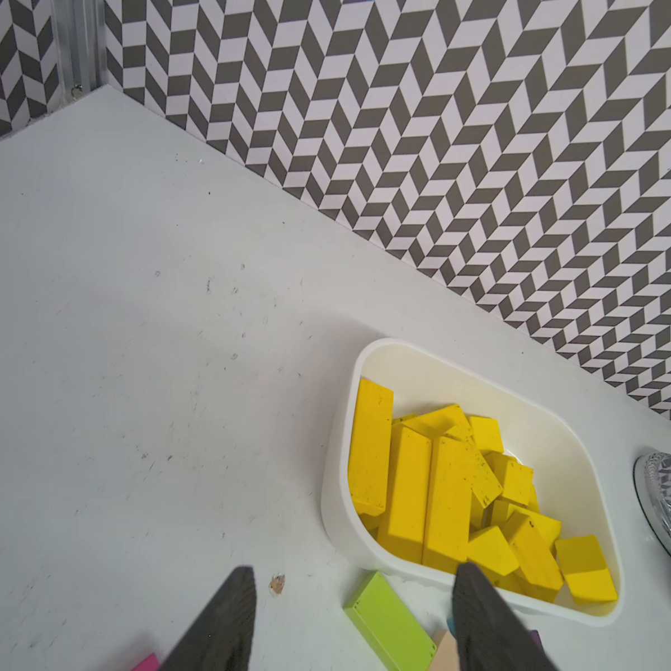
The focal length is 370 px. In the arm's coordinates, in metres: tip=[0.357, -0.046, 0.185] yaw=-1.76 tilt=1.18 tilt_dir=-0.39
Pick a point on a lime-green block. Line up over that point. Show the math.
Lime-green block: at (389, 624)
Spot straight below the gripper: (207, 625)
Gap right in the image ≈ 0.116 m
Gap up in the image ≈ 0.003 m
Image right, in the arm's axes = (cos(yaw), sin(yaw)) = (cos(-1.76), sin(-1.76)) = (-0.188, -0.982)
Image up, in the arm's axes = (-sin(yaw), cos(yaw)) = (0.982, -0.188)
Move = gap right × image right + gap up × image up = 0.116 × (-0.188, -0.982) + 0.003 × (0.982, -0.188) = (-0.019, -0.114) m
Target = tip + move = (0.357, -0.046) + (-0.019, -0.114) = (0.338, -0.160) m
Length of the move = √((-0.019)² + (-0.114)²) = 0.116 m
Lined up already (within 0.02 m)? 0.116 ≥ 0.02, so no
